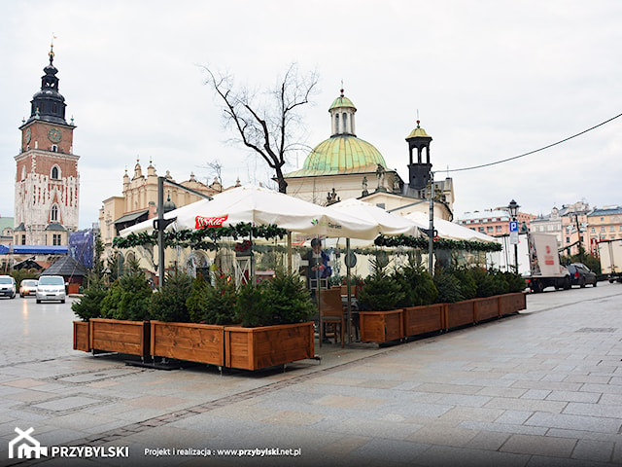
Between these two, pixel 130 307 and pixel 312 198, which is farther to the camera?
pixel 312 198

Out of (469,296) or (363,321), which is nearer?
(363,321)

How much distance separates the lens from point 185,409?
20.2 ft

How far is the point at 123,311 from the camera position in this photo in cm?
990

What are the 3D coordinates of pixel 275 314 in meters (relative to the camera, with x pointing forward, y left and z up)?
(8.46, 0.54, -1.23)

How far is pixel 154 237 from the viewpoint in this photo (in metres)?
10.8

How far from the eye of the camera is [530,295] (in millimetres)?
31547

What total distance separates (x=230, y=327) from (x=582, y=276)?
3717 centimetres

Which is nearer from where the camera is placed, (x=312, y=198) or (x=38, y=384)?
(x=38, y=384)

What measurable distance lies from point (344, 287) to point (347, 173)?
46796 mm

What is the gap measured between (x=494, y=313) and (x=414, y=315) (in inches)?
204

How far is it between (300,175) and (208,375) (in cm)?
5377

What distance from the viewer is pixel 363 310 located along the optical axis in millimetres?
11312

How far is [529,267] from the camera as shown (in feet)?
108

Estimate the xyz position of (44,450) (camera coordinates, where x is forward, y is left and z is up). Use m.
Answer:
(4.71, 2.25, -1.83)

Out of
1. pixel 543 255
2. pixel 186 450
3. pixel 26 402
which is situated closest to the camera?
pixel 186 450

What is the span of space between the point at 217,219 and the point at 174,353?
7.33ft

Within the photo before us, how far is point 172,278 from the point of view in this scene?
943 centimetres

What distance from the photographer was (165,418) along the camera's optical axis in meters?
5.72

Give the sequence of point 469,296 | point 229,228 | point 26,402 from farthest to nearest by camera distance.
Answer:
point 469,296
point 229,228
point 26,402

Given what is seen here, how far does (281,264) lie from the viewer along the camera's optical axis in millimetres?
9750

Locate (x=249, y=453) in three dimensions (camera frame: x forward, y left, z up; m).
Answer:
(4.53, 0.50, -1.78)

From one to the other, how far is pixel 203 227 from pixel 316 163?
174 feet
